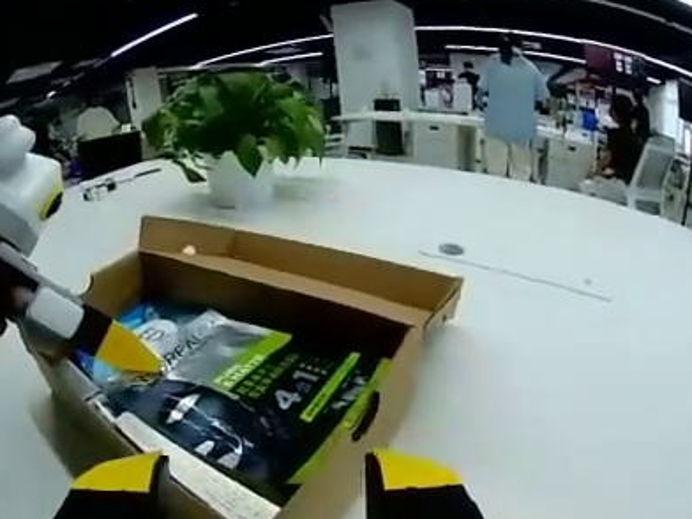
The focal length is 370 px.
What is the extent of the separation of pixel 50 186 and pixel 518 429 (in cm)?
37.4

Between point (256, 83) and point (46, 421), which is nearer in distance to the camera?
point (46, 421)

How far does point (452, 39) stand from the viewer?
5.593 meters

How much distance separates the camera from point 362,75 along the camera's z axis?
17.538ft

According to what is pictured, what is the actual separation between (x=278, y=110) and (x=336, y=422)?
2.026ft

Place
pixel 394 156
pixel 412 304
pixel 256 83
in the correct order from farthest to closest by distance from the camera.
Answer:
pixel 394 156
pixel 256 83
pixel 412 304

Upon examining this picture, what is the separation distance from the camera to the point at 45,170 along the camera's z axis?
0.174 meters

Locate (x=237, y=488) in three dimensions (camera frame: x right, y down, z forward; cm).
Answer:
(-4.5, 10.4, 14.1)

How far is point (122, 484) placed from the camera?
2.70 inches

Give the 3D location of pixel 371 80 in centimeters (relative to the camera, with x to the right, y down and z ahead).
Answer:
(50.8, -276.5, 532.4)

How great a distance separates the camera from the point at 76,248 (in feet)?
2.007

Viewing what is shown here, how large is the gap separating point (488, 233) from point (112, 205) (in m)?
0.954

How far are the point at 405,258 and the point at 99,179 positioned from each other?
1.546 m

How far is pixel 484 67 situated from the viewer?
231.7cm

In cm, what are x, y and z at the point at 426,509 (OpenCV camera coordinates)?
(2.2, 5.6, 7.1)

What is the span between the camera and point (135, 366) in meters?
0.199

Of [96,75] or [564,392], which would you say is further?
[96,75]

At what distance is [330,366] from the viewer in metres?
0.226

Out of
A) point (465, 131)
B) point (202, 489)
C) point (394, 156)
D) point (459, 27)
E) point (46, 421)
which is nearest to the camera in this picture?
point (202, 489)

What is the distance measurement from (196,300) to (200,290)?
0.54 inches

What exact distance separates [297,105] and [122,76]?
6.569 metres

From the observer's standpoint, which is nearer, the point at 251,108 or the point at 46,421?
the point at 46,421

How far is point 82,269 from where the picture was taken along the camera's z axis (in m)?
0.516
